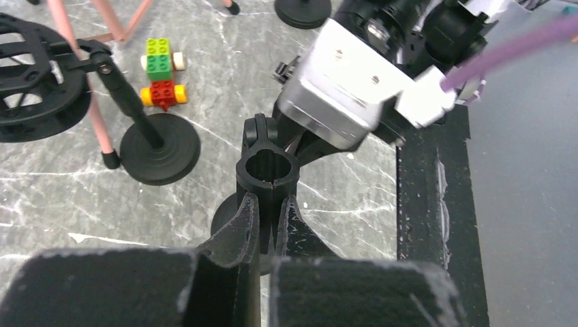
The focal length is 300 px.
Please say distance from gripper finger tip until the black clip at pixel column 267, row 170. 1.7 cm.
